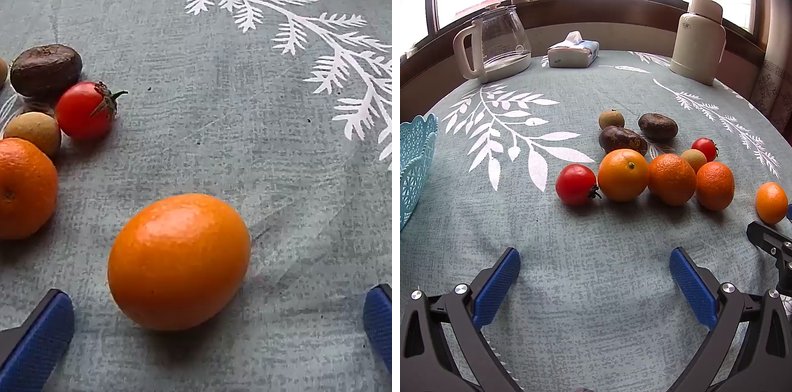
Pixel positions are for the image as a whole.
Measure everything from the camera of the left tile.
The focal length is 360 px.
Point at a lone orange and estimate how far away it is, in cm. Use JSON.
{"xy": [179, 260], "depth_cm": 9.0}
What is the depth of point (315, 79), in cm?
17.5
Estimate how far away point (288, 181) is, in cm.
14.0
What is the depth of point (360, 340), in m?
0.101
